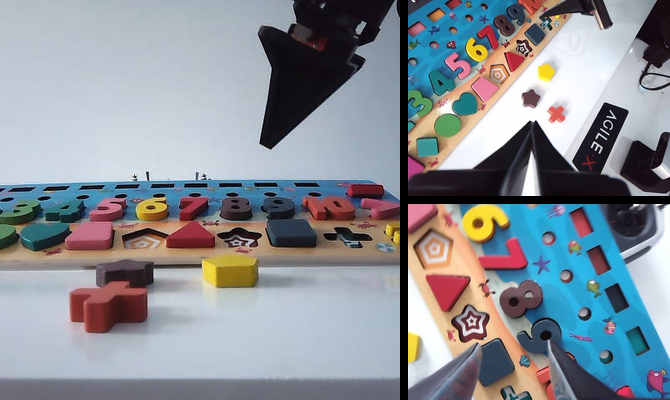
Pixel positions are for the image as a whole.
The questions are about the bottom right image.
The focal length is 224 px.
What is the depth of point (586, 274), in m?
0.221
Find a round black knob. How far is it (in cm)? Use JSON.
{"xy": [631, 215], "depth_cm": 24.6}
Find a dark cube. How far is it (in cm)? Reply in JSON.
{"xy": [496, 361], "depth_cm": 21.5}
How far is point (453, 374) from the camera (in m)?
0.082
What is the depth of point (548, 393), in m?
0.220
